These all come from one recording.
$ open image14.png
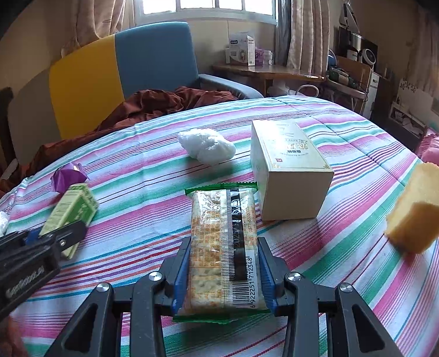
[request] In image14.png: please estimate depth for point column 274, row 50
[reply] ~45.7 in
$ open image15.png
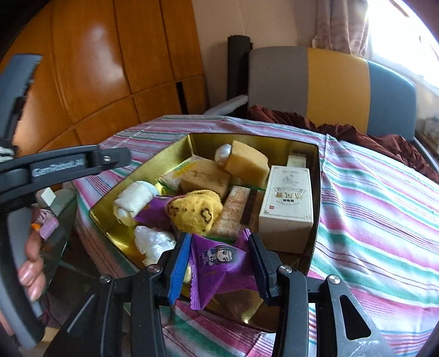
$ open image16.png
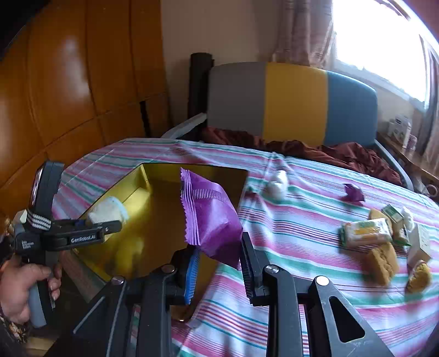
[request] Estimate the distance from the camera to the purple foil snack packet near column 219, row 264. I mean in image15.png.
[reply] ~3.9 in
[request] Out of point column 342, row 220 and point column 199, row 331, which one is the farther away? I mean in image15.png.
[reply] Point column 342, row 220
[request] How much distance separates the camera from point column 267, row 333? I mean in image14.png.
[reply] ~2.9 in
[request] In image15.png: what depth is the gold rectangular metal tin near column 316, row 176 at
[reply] ~7.6 in
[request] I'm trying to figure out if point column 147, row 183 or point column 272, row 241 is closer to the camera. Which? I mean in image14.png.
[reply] Point column 272, row 241
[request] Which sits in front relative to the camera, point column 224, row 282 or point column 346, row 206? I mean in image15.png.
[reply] Point column 224, row 282
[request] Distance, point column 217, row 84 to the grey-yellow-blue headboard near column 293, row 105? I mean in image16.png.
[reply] ~19.5 in
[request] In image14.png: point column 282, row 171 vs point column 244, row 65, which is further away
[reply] Point column 244, row 65
